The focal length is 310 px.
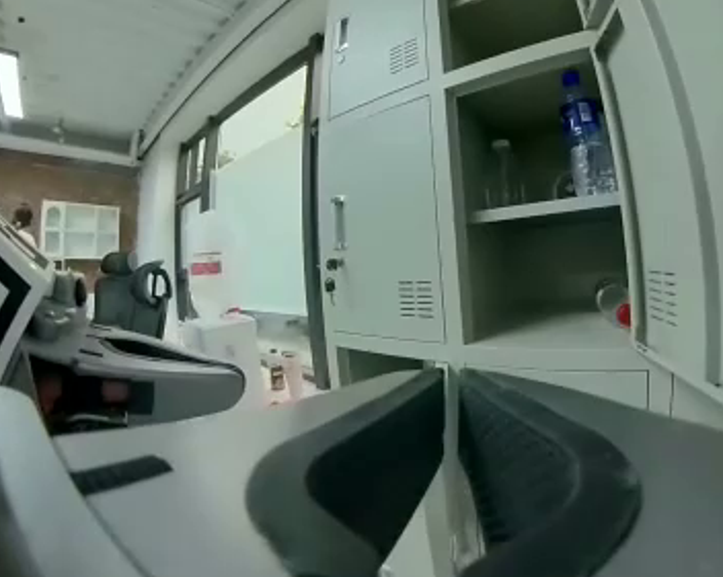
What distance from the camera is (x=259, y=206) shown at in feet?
7.766

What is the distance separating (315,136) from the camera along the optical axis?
5.695ft

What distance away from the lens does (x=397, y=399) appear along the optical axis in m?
0.096

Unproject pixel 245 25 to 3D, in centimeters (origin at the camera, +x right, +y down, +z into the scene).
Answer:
(-92.8, -171.5, 170.3)

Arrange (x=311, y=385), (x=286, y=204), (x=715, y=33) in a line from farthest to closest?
(x=286, y=204) → (x=311, y=385) → (x=715, y=33)

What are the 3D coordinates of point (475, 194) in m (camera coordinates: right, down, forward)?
(0.203, -0.169, 0.518)

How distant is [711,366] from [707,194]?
5.88 inches

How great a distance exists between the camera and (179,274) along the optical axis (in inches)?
142.86

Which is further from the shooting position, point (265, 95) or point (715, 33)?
point (265, 95)

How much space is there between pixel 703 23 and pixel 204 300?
181.1 cm

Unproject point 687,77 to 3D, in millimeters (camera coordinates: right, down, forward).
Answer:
(262, -166, 124)

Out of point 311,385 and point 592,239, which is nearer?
point 592,239

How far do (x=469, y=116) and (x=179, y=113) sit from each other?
3480mm

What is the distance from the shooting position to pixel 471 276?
1.574 ft

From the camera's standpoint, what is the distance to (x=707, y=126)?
0.121m

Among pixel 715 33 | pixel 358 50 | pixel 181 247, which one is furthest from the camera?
pixel 181 247

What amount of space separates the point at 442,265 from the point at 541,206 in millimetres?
180

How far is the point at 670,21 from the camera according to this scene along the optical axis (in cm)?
11.5

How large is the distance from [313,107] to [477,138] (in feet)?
4.985

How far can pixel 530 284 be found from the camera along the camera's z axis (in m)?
0.741

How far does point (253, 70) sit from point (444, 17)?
2.320m

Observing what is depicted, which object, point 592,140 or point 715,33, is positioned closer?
point 715,33

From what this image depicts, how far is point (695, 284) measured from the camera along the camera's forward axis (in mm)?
170
